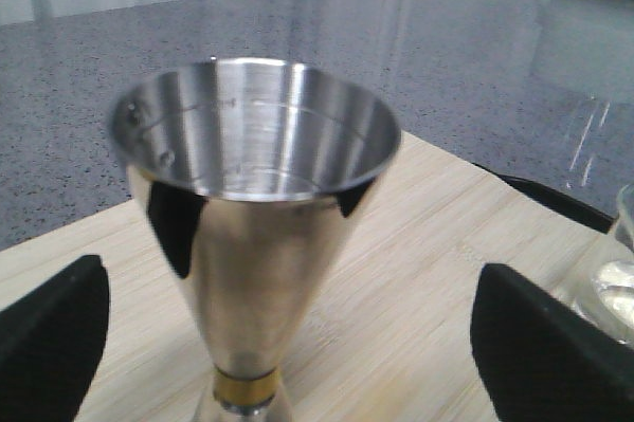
Give the fingertip-relative position of the steel jigger, gripper frame. Round it.
Answer:
Left by 1 cm, up by 3 cm and back by 0 cm
